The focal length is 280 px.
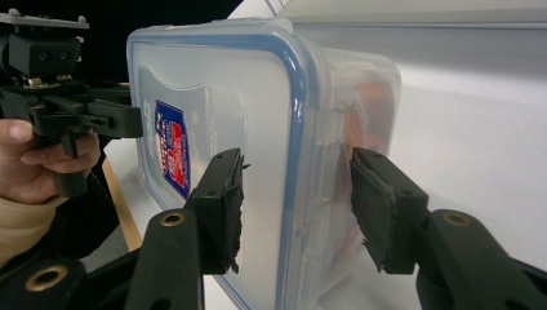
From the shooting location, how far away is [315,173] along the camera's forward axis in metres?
0.08

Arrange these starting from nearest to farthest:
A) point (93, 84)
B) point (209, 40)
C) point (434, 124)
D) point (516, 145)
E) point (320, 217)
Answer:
point (320, 217) → point (209, 40) → point (516, 145) → point (434, 124) → point (93, 84)

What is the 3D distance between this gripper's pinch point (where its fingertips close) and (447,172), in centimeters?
10.1

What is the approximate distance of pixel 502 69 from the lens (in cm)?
17.2

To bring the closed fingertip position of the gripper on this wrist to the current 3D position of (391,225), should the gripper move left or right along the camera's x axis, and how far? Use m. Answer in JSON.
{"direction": "right", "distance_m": 0.021}

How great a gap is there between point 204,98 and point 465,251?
122 millimetres

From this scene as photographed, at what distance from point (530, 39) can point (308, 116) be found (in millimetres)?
188

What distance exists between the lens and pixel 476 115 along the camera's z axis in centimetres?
16.6

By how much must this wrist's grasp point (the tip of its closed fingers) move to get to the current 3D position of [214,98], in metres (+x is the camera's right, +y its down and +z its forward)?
(-0.035, -0.032, 0.016)

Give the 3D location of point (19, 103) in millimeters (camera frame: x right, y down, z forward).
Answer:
(-194, -39, 214)

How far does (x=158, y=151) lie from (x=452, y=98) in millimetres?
215

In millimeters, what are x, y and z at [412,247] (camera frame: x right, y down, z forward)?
(35, 23, 71)

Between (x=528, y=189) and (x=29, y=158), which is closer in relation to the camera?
(x=528, y=189)

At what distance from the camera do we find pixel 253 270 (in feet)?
0.35

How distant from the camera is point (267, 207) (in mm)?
95

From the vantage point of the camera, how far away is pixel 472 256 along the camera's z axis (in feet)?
0.18

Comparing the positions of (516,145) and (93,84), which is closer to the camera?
(516,145)

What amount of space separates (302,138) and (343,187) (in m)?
0.03

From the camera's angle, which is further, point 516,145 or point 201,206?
point 516,145

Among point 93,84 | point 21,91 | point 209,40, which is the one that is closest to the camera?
point 209,40

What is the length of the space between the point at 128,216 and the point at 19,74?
170 millimetres

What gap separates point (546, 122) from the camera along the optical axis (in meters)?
0.14

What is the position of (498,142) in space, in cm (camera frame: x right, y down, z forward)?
(12.3, -0.7, 15.1)

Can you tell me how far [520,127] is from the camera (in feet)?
0.49

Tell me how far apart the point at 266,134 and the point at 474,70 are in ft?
0.55

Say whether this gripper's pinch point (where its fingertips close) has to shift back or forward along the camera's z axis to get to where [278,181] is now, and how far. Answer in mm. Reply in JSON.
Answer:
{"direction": "back", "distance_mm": 24}

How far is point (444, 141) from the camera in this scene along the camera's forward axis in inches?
6.62
